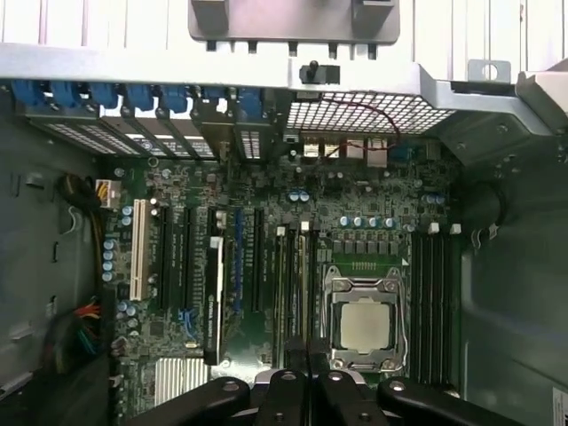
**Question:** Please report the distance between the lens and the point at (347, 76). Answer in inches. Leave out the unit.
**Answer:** 6.7

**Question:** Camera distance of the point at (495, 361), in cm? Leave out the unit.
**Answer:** 27.4

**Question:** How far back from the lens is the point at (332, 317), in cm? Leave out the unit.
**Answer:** 31.0

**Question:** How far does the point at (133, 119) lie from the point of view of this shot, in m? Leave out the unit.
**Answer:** 0.210

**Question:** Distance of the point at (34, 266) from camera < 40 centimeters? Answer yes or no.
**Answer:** yes

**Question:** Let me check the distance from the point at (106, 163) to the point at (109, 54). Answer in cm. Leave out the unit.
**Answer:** 16.6

